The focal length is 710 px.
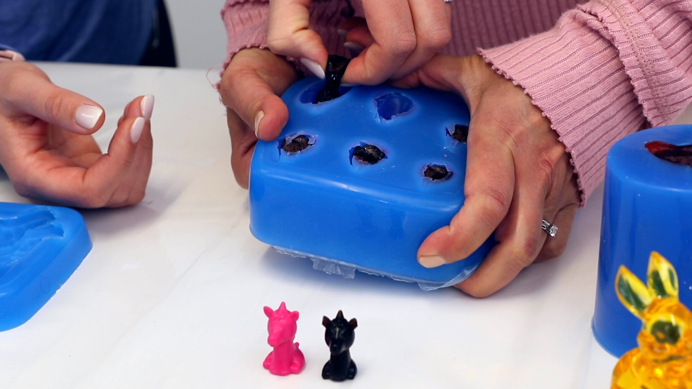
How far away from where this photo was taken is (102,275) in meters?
0.60

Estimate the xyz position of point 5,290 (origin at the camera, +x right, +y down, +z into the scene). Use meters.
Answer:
(-0.26, 0.07, 0.53)

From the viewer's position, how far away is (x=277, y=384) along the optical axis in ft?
1.54

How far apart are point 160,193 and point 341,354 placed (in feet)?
1.14

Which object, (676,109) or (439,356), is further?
(676,109)

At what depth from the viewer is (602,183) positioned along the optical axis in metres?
0.72

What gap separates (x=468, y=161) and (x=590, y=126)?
0.12 meters

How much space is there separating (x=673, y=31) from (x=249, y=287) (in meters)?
0.41

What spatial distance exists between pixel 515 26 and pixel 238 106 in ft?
1.11

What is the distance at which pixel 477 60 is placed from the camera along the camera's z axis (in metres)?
0.61

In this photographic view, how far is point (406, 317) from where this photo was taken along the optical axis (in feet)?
1.76

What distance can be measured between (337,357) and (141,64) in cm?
82

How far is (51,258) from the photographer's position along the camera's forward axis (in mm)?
576

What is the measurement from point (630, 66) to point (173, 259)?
42 centimetres

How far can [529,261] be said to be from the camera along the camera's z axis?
546mm

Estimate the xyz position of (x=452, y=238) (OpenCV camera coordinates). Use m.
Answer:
(0.08, 0.03, 0.51)

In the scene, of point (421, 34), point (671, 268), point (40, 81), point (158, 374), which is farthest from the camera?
point (40, 81)

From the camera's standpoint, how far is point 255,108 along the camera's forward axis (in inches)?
24.4

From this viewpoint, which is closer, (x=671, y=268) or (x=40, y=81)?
(x=671, y=268)

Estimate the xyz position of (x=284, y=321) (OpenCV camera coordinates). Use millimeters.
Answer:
(-40, 84, 467)

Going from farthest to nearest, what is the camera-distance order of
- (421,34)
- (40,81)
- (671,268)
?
1. (40,81)
2. (421,34)
3. (671,268)

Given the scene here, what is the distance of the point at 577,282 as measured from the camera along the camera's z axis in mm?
570
